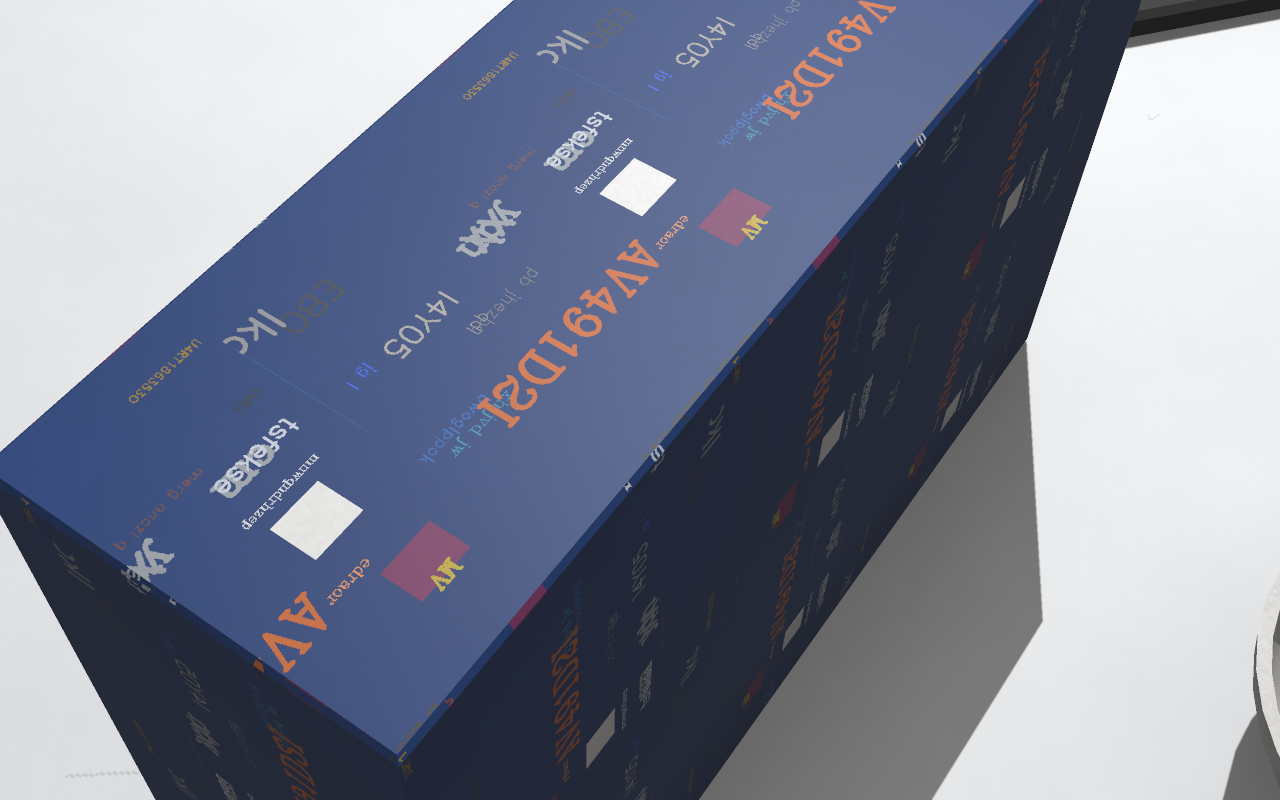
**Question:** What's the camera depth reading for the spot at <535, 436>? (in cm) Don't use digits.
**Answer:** twenty-one centimetres

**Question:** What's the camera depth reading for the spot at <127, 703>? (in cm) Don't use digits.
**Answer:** twenty-four centimetres

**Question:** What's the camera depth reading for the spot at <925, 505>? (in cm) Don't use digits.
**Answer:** thirty-nine centimetres

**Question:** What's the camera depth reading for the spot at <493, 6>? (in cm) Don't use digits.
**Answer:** forty-nine centimetres

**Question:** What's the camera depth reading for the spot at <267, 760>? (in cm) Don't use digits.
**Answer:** twenty-two centimetres

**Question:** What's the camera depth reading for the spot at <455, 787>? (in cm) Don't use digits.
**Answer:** twenty centimetres

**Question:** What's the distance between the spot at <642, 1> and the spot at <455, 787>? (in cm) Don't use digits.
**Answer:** twelve centimetres

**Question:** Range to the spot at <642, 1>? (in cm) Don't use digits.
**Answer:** twenty-six centimetres

